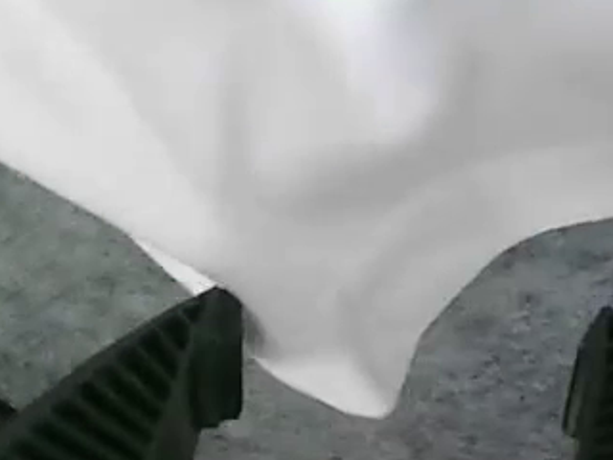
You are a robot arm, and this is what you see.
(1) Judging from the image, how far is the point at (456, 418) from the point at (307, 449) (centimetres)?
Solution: 4.4 centimetres.
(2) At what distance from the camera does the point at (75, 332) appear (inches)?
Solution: 8.3 inches.
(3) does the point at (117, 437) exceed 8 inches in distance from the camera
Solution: No.
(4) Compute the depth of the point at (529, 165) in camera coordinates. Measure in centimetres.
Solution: 14.4 centimetres.
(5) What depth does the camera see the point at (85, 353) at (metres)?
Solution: 0.216 metres.
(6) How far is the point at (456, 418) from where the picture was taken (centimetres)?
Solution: 20.5 centimetres.
